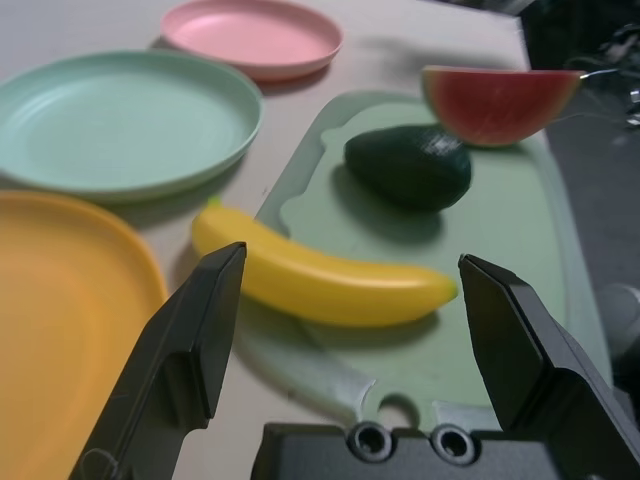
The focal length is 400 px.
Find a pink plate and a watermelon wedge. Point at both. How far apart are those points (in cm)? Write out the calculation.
Pink plate: at (276, 40), depth: about 45.3 cm
Watermelon wedge: at (490, 107), depth: about 32.6 cm
Gap in the image plane: about 22.7 cm
Depth gap = 45.3 - 32.6 = 12.7 cm
Distance = sqrt(gap in the image plane^2 + depth gap^2) = sqrt(22.7^2 + 12.7^2) = 26.0 cm
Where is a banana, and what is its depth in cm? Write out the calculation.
Position in the image: (303, 282)
Edges: (305, 319), (325, 255)
Span in pixels = sqrt((325 - 305)^2 + (319 - 255)^2) = 67 px
Physical span: about 3.3 cm
Depth = focal length * physical span / span in pixels = 400 * 3.3 / 67 = 19.7 cm
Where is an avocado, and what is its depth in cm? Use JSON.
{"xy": [416, 165], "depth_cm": 23.9}
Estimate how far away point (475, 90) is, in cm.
32.1
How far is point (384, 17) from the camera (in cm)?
57.0
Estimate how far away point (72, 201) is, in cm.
22.3
